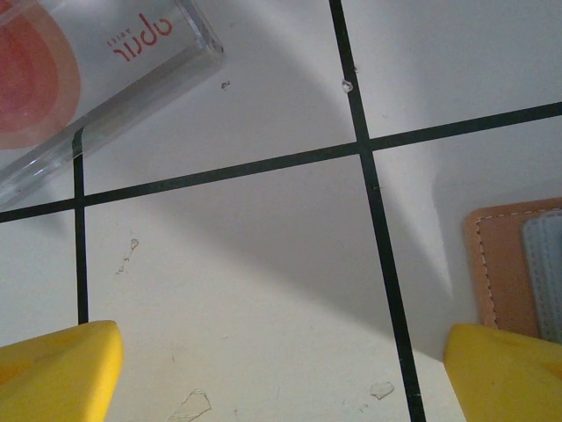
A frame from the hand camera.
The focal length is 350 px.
Depth ordering question: the point at column 32, row 409 in front of the point at column 224, row 65 relative to the camera? Return a boolean. true
Find the distance between the point at column 454, row 226 and the camera. Use mm. Use a full sentence. The range from the camera to the point at column 454, row 226 is 99 mm.
Am I right that the point at column 205, row 309 is closer to the camera than the point at column 479, row 373, or not? Return a boolean. false
Assess if the point at column 176, row 83 is at a larger distance from the camera than the point at column 418, row 287. Return a boolean. true
In three-dimensional space, how far apart are the point at column 224, row 65 and the point at column 176, row 83? Use mm. Use a full sentence. The distance separating the point at column 224, row 65 and the point at column 176, row 83 is roughly 18 mm.
How long would a straight line from the point at column 32, row 409 to the point at column 418, row 287 be? Use mm. Use a full sentence. A string stretched from the point at column 32, row 409 to the point at column 418, row 287 would measure 92 mm.
